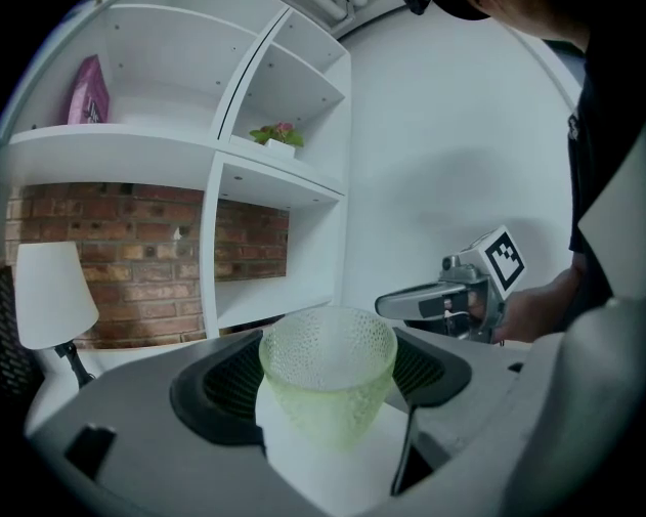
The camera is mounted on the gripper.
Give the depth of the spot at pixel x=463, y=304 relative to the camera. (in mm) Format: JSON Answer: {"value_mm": 132}
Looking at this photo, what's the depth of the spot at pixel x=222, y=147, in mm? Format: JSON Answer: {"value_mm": 169}
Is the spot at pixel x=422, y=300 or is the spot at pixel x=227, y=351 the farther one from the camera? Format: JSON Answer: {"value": "spot at pixel x=422, y=300"}
